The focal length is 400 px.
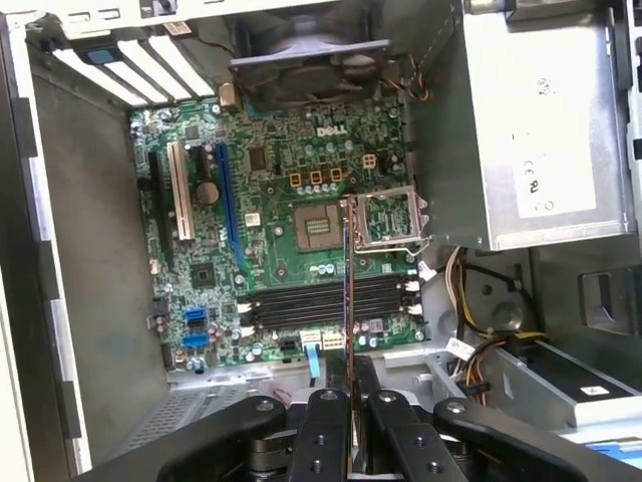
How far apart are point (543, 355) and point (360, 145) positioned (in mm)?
225

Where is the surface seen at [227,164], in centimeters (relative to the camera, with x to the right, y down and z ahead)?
(-8.4, -7.2, 35.3)

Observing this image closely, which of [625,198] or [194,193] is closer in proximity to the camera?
[625,198]

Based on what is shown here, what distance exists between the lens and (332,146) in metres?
0.35

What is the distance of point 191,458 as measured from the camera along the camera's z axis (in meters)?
0.09

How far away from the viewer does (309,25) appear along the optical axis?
0.707ft

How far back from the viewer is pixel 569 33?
0.21 m

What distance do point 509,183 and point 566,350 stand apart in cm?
18.0

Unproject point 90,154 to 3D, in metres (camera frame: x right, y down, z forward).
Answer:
(-0.176, -0.069, 0.299)

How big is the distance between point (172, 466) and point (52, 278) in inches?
6.88

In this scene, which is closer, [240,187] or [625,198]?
[625,198]

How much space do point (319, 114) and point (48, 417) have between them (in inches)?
11.56

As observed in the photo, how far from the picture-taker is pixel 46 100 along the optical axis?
0.26 metres

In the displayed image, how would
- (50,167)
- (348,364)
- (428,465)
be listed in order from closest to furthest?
1. (428,465)
2. (348,364)
3. (50,167)

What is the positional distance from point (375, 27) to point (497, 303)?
0.887 feet

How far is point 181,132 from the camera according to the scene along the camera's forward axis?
1.175 ft

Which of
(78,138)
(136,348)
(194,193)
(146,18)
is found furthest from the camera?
(194,193)

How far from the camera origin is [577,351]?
297 mm

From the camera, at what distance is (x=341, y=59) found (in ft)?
0.76

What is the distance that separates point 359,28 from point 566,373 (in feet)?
0.83

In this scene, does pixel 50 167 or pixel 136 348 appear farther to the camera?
pixel 136 348

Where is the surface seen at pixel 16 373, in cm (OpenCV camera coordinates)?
(-16.2, 6.8, 20.8)

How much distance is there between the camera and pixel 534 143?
0.22 m
